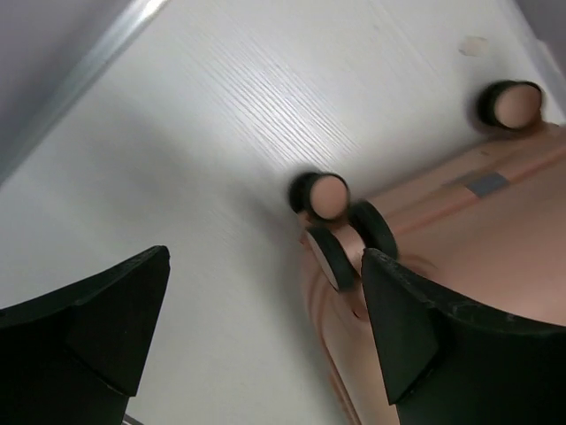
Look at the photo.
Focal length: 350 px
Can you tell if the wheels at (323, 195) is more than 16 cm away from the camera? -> Yes.
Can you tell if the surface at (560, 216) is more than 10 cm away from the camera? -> Yes.
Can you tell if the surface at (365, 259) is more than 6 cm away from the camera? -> Yes.
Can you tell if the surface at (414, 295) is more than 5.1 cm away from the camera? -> Yes.
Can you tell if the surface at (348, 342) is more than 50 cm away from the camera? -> No.
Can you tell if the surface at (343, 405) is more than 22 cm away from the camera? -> Yes.
